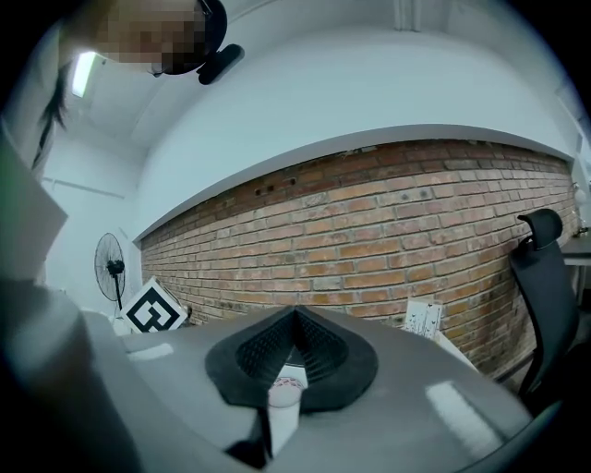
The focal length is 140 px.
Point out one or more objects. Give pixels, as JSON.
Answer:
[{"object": "standing fan", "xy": [111, 268]}]

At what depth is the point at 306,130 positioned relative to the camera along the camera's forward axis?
48.7cm

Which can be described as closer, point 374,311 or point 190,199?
point 374,311

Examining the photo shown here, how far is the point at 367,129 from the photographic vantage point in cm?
40.0

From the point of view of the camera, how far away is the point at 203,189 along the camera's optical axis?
680mm

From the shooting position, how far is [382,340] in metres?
0.055

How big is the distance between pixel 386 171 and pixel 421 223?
25.4 cm

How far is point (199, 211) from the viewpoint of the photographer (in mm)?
891

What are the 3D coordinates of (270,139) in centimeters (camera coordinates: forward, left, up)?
(54.7, 11.0, 43.7)

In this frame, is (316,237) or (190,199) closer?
(316,237)

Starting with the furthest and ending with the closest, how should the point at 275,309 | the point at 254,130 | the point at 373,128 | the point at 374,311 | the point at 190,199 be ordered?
1. the point at 190,199
2. the point at 254,130
3. the point at 374,311
4. the point at 373,128
5. the point at 275,309

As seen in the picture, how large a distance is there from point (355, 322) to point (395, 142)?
2.471ft

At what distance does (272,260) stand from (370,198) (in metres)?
0.503

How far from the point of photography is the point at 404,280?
437mm

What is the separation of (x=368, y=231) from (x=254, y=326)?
0.538m

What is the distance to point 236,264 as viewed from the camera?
717mm

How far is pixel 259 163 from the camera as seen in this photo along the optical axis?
560 mm

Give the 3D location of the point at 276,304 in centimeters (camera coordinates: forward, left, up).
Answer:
(61.3, 8.4, -31.8)
